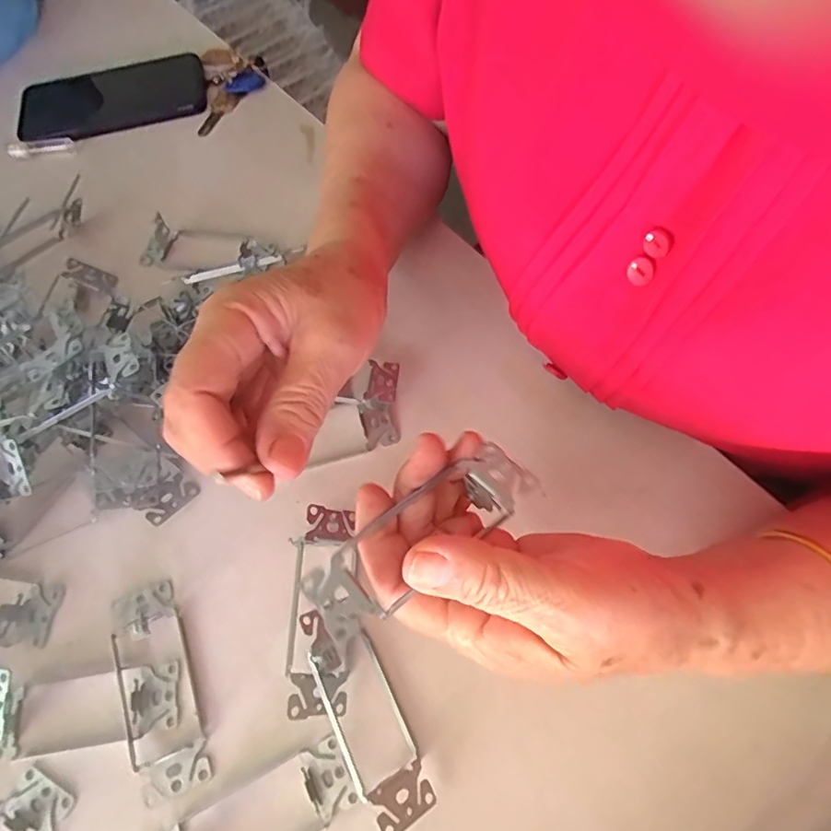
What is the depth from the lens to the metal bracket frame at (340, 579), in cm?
22.9
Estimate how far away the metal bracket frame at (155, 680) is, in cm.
28.0
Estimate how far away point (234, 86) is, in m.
0.480
